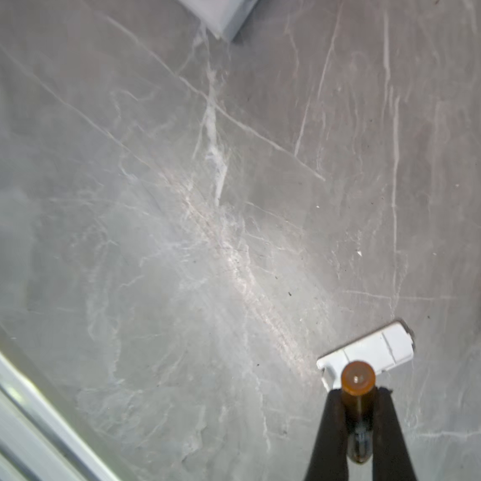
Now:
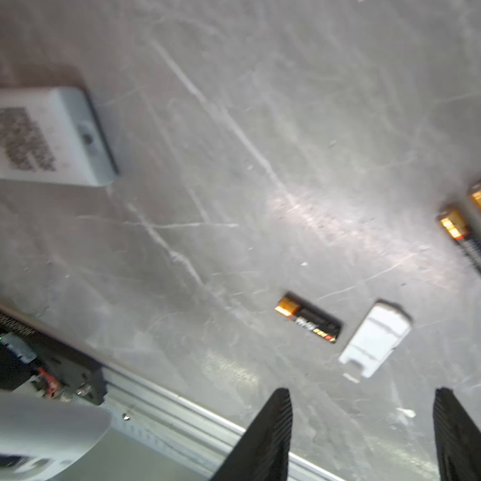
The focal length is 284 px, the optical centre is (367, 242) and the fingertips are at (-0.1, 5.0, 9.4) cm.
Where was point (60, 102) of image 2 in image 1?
out of view
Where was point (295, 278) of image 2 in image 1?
[339, 259]
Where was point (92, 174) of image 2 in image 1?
[220, 19]
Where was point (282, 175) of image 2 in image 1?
[401, 175]
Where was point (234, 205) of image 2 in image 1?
[338, 163]
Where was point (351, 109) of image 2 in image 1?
out of view
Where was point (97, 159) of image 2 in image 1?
[238, 14]
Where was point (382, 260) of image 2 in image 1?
[426, 289]
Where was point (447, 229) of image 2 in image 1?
out of view
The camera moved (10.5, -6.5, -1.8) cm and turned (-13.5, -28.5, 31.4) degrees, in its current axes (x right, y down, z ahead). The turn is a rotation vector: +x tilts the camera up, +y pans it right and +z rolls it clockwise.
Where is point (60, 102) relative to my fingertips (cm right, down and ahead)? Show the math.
Same point in image 1: out of view, so can't triangulate
Depth ≈ 14.5 cm
Right of the camera ≈ -15.8 cm
Down from the camera ≈ -6.7 cm
From the fingertips = (right, down, depth) - fingertips = (-15.8, -6.7, 14.5) - (-0.1, 5.0, 9.4) = (-15.7, -11.7, 5.1) cm
Between the fingers? no
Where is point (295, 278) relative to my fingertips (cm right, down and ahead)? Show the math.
Same point in image 1: (339, 259)
Lens distortion: small
With the camera's turn undone = (339, 259) rotated by (13.5, 28.5, -31.4) degrees = (475, 164)
Shift in x = 475 - 295 = 180 px
Pixels from centre = 475 - 367 = 108 px
Depth = (focal length · move right - pixels from centre · move ahead) / shift = (284 · 10.5 - 108 · (-1.8)) / 180 = (2982 - (-194.4)) / 180 = 3176.4 / 180 = 17.6 cm
Right of the camera = (x - centre x) · depth / focal length = (295 - 367) · 17.6 / 284 = -4.5 cm
Down from the camera = (y - centre y) · depth / focal length = (278 - 242) · 17.6 / 284 = 2.2 cm
From the fingertips = (right, down, depth) - fingertips = (-4.5, 2.2, 17.6) - (-0.1, 5.0, 9.4) = (-4.4, -2.8, 8.2) cm
Between the fingers? no
